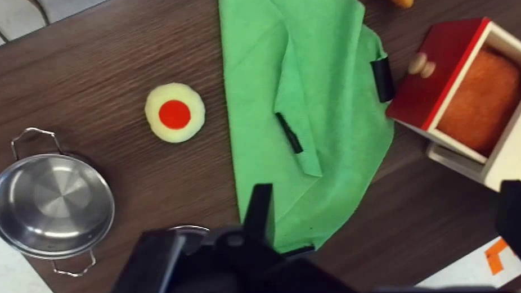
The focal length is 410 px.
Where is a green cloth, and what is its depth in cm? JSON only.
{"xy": [318, 89], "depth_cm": 42.0}
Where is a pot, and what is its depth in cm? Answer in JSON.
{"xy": [51, 206], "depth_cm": 39.3}
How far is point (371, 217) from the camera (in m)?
0.488
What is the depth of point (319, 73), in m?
0.417
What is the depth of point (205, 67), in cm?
39.2
